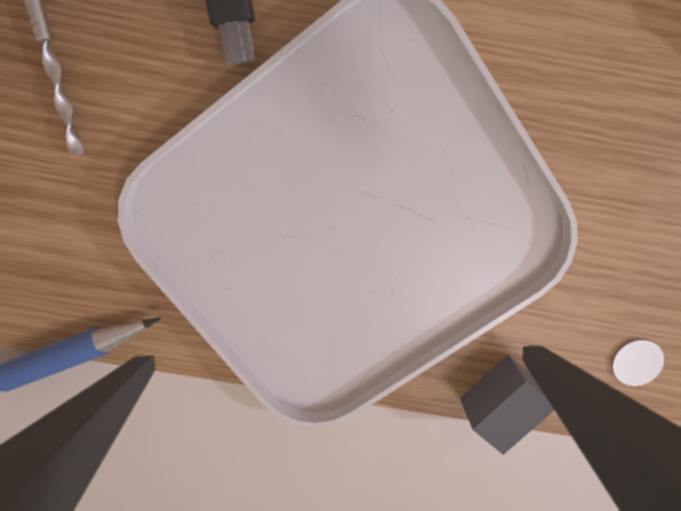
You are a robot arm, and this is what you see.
Is the plug near (233,28) beyond where the jaws end up after a 2 inches advance along their pointing direction? (Y/N) Y.
Based on the wrist camera, what up or down move of the end effector aligns it with the drill bit near (53,72)? Up 3.2 inches.
Up-down offset from the TCP line to the tray near (350,212), per the wrist camera? Up 0.9 inches.
Is the target, the drill bit near (53,72), left or right of where the fingers are? Left.
